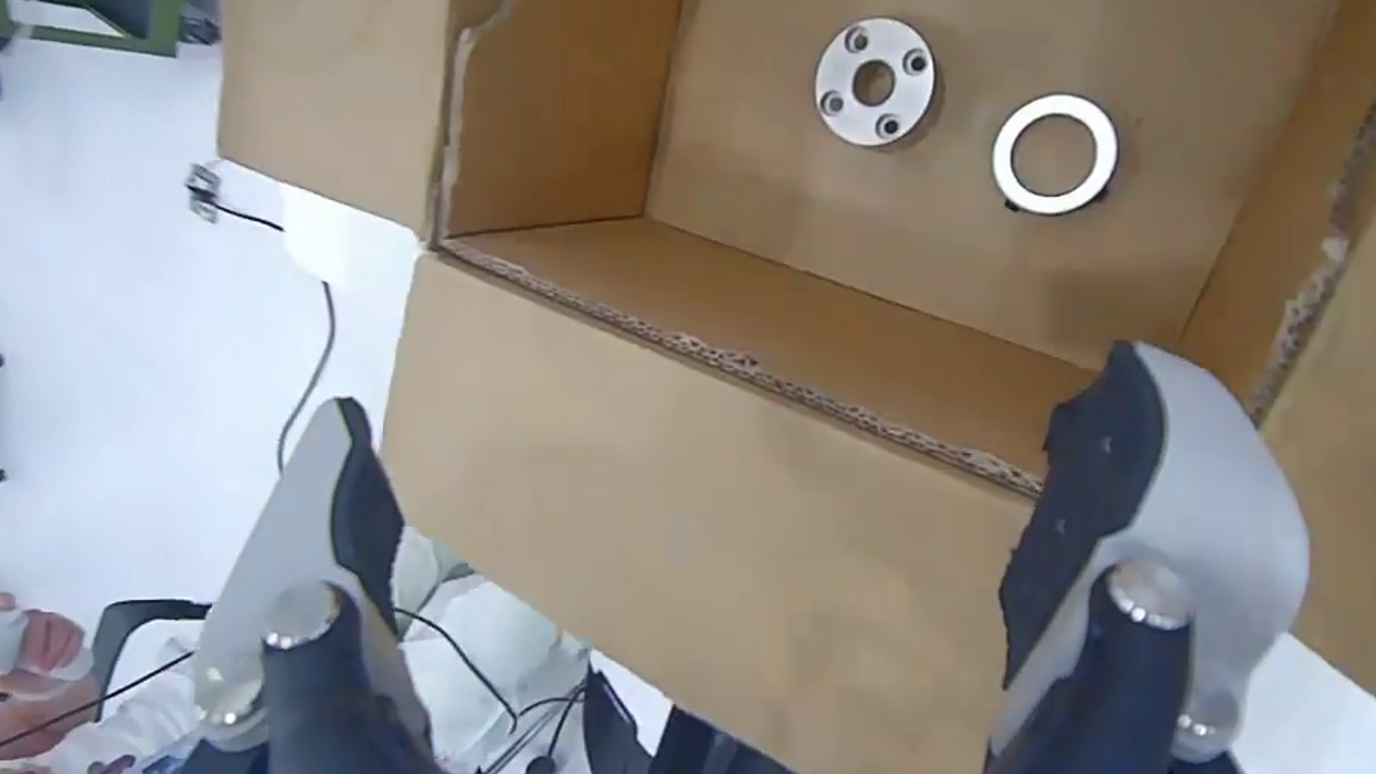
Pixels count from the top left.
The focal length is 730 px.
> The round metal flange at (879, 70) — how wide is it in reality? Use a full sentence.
The round metal flange at (879, 70) measures 2.2 in across.
